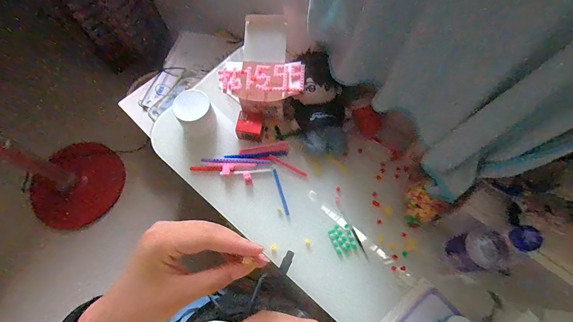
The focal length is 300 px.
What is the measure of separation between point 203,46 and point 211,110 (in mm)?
468

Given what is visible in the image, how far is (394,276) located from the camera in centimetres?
55.6

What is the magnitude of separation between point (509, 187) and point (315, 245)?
338 millimetres

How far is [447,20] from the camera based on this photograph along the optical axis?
0.488 metres

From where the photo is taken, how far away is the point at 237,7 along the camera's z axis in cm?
104.3

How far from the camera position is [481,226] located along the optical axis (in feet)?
1.628

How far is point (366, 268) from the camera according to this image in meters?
0.567

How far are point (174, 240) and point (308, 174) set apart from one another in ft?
1.403

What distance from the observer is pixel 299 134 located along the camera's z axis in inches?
25.28

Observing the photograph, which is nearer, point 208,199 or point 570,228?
point 570,228

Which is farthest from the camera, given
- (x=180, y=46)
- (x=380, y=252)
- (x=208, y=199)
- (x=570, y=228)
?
(x=180, y=46)

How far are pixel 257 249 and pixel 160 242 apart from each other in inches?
2.89

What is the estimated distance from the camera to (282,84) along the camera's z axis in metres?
0.603

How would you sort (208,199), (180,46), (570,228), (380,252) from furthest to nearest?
(180,46) → (208,199) → (380,252) → (570,228)

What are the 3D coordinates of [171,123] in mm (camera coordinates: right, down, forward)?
(-247, -81, 639)

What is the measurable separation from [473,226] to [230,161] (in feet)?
1.543

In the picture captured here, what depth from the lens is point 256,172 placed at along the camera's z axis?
0.636 metres

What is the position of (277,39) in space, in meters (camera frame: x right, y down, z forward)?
(-0.020, -0.260, 0.635)

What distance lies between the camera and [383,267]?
1.846 ft

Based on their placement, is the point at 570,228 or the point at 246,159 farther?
the point at 246,159

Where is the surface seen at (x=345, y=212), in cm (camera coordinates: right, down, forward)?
(12.0, 10.5, 60.5)

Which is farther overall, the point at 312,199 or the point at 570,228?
the point at 312,199

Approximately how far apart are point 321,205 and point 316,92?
23.3 cm
